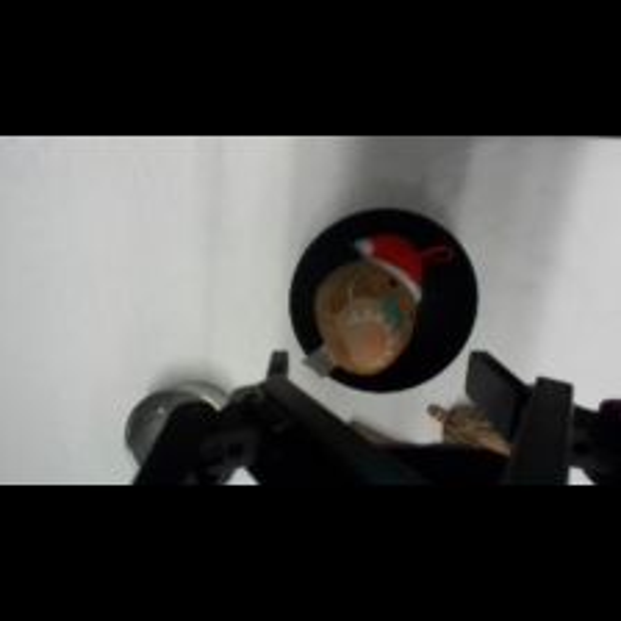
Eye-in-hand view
From the viewpoint of this photo, the black bowl at (450,311) is 328 mm away.
From where the picture was taken, the surface at (517,320) is about 367 mm away.
The surface at (95,187) sits 377 mm from the camera.
The surface at (101,220) has a depth from the camera of 384 mm.
The distance between the lens and the surface at (234,334) is 396 mm.
